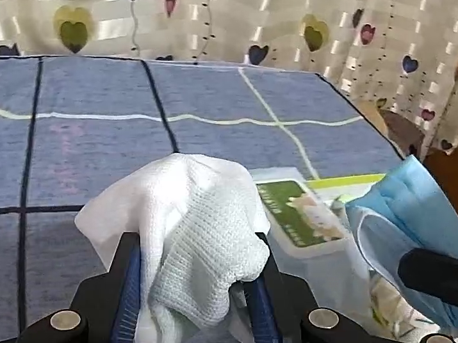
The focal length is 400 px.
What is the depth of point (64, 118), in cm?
46.1
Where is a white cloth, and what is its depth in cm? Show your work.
Location: (196, 213)
Opposite edges: (146, 165), (222, 321)
Size in pixels = sqrt((222 - 146)**2 + (321 - 165)**2) = 174 px
Physical size ~ 5.1 cm
Depth = focal length * physical size / size in pixels = 400 * 5.1 / 174 = 11.7 cm
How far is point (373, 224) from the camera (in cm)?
15.4
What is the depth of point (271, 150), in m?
0.49
